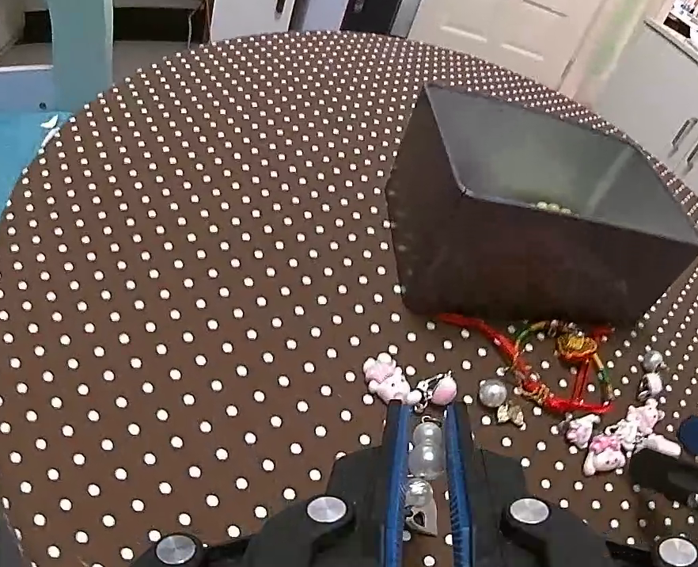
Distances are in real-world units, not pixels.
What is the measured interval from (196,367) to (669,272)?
8.89 inches

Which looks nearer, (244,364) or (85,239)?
(244,364)

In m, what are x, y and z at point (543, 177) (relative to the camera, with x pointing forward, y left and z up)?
(0.278, -0.118, 0.066)

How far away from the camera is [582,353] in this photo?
0.687 feet

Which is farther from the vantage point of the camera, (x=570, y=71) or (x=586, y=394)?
(x=570, y=71)

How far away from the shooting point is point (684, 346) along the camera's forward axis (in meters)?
0.24

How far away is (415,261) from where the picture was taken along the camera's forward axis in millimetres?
212

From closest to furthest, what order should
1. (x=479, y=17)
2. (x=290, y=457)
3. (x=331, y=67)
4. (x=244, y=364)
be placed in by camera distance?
(x=290, y=457) < (x=244, y=364) < (x=331, y=67) < (x=479, y=17)

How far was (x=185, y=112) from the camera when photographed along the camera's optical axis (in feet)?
0.94

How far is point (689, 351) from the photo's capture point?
24.3 centimetres

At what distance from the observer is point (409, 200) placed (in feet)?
0.74

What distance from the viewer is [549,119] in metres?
0.25

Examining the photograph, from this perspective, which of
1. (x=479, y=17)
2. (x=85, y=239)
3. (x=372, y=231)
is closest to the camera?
(x=85, y=239)

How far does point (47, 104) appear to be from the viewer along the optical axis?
2.204ft

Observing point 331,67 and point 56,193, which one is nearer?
point 56,193

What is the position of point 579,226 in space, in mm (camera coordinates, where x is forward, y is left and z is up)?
(182, -93, 24)

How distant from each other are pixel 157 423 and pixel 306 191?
0.480ft

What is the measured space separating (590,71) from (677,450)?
100.94 inches

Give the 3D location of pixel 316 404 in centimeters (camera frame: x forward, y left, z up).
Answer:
(17.8, 1.3, -4.5)

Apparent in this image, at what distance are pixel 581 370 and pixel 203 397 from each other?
0.17 m

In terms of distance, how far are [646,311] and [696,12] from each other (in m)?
6.07

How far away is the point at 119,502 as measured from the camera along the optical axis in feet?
0.45

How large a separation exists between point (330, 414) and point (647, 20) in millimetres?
1435
